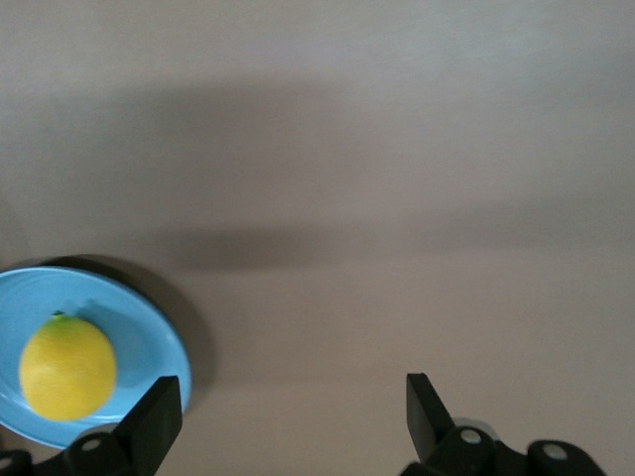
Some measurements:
Between the spot at pixel (x=380, y=140) and the spot at pixel (x=426, y=356), the greater distance from the camera belongs to the spot at pixel (x=426, y=356).
